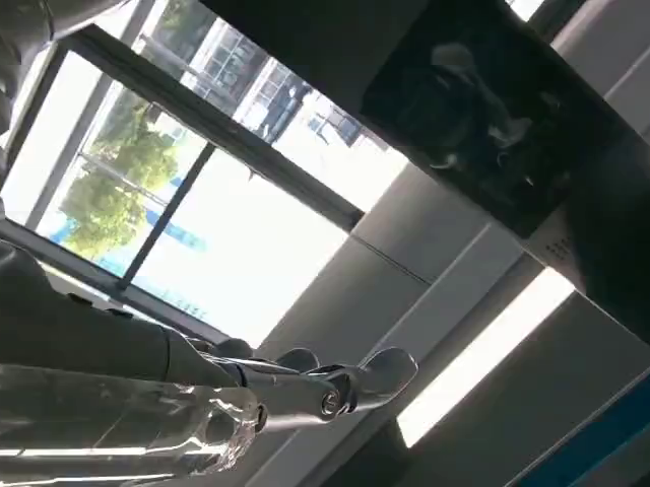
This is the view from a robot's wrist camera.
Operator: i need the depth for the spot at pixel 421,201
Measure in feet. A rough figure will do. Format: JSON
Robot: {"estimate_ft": 8}
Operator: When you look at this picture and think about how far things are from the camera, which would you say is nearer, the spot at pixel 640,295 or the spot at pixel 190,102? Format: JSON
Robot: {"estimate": "spot at pixel 640,295"}
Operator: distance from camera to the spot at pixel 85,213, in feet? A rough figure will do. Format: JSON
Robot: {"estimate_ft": 8}
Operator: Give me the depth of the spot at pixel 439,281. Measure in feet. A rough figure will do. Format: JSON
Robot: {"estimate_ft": 8}
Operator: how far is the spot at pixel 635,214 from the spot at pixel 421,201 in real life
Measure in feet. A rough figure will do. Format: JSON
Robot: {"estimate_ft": 6}
